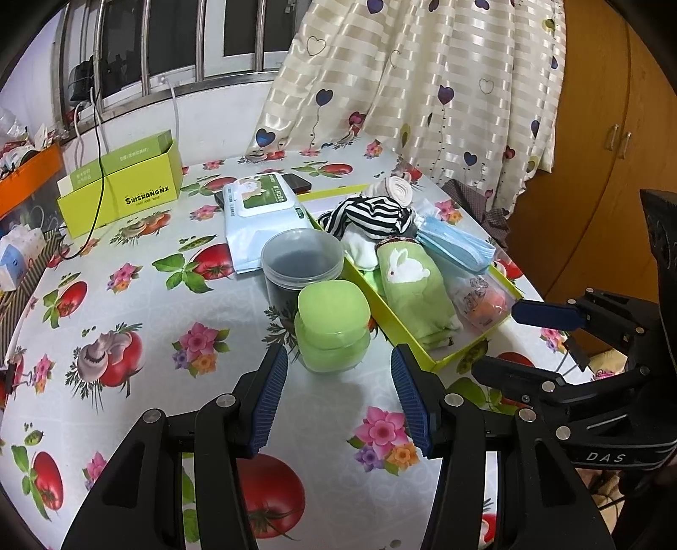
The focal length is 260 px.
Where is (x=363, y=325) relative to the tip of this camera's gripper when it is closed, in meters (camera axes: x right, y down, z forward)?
(0.018, -0.008, 0.037)

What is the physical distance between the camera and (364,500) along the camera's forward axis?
5.14 inches

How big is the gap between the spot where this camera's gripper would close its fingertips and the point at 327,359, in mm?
51

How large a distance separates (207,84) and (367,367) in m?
0.649

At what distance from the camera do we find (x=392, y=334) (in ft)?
0.714

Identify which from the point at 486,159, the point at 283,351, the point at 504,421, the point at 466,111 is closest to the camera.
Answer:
the point at 504,421

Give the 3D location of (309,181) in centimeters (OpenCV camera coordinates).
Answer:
(-5.1, -19.7, 47.1)

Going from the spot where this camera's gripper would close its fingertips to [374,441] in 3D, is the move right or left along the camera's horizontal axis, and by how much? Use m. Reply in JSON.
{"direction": "right", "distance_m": 0.028}

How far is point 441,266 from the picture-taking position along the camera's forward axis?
265 millimetres

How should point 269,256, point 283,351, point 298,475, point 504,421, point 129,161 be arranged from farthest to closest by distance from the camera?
point 129,161 > point 269,256 > point 298,475 > point 283,351 > point 504,421

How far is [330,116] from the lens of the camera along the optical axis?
53.5 centimetres

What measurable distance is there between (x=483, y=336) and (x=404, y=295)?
3.38 inches

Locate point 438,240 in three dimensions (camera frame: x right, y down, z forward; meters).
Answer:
(0.101, -0.044, 0.241)

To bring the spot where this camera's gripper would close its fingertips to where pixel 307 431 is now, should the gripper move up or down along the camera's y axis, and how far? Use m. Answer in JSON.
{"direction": "down", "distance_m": 0.072}

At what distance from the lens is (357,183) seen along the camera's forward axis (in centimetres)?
47.5

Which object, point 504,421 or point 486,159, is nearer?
point 504,421

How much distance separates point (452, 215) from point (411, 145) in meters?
0.346

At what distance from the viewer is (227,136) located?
0.517 m

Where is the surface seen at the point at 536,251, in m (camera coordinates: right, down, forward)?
(0.783, -0.130, 0.797)

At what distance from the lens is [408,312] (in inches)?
8.49

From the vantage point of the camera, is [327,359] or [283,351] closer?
[283,351]

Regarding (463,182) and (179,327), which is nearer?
(179,327)

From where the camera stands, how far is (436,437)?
6.6cm

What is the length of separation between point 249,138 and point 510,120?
2.655ft

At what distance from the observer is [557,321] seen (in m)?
0.131

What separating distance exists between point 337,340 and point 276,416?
78 millimetres

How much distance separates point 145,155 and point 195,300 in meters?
0.315
